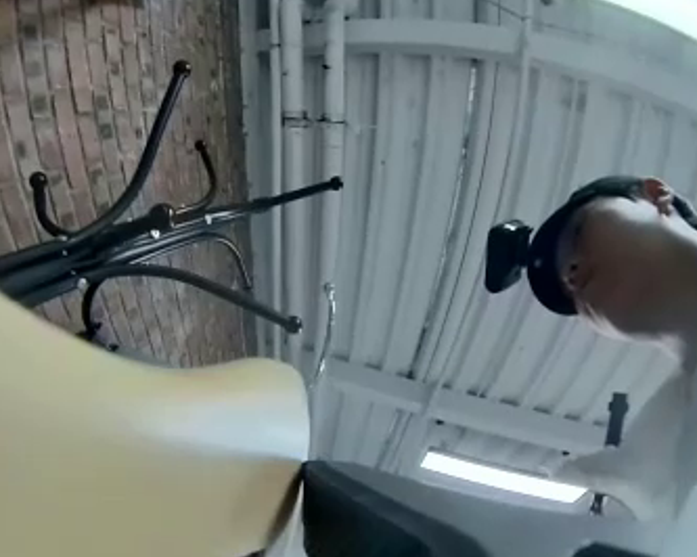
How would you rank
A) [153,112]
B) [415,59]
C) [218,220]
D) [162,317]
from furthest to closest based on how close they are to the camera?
[415,59], [162,317], [153,112], [218,220]

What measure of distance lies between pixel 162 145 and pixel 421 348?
72.40 inches

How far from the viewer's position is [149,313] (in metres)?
0.930

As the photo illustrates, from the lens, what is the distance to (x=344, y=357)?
223.9 cm

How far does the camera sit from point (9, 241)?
0.440 m

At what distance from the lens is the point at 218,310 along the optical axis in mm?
1378

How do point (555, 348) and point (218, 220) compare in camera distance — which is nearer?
point (218, 220)

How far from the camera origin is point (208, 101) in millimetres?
1057

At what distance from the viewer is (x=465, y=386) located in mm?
2087

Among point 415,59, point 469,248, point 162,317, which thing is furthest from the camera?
point 469,248

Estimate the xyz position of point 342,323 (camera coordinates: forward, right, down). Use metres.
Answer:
(2.127, -0.037, 0.301)

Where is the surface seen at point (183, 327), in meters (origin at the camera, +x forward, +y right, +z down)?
(1.131, -0.653, 0.194)

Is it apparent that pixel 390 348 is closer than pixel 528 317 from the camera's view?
No

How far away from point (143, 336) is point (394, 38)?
1545mm

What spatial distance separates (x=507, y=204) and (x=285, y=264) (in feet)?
3.778

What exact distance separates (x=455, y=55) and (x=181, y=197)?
135.4 cm

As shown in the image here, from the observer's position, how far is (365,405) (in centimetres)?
238.4

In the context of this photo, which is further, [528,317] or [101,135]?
[528,317]

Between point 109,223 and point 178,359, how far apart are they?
1.043 metres

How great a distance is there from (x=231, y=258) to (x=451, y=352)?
1363 mm

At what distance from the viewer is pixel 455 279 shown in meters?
1.815

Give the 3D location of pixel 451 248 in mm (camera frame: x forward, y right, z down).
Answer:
(1757, 557, -166)

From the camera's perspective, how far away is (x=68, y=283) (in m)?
0.213
